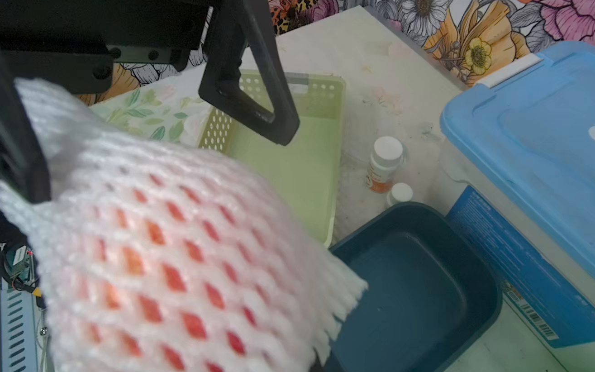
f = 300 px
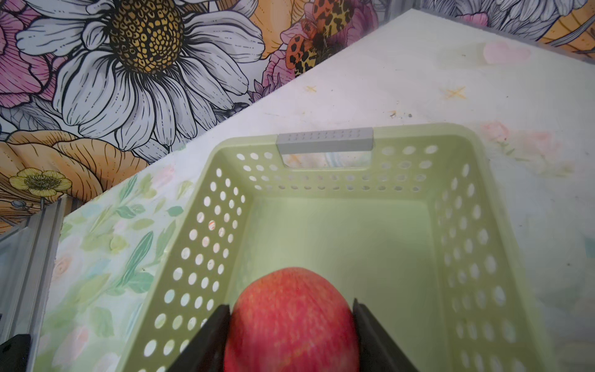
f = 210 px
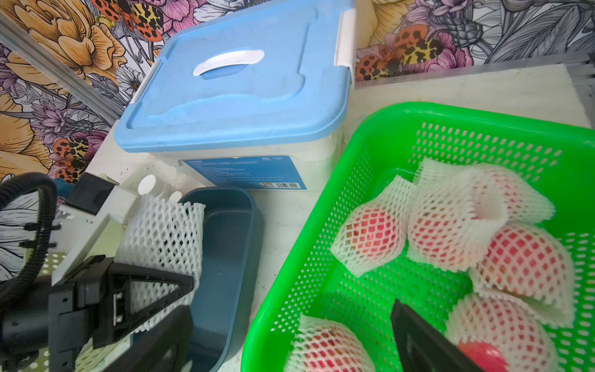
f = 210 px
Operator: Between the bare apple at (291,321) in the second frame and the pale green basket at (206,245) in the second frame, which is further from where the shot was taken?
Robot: The pale green basket.
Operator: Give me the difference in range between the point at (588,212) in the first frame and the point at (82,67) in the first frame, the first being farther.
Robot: 12.6cm.
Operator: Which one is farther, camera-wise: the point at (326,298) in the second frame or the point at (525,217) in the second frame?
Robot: The point at (525,217) in the second frame.
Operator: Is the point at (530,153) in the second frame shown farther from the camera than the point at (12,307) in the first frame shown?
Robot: No.
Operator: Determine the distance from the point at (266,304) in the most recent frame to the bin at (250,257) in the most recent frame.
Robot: 8.5cm.
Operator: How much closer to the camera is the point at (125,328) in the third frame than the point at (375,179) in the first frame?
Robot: 27.2cm.
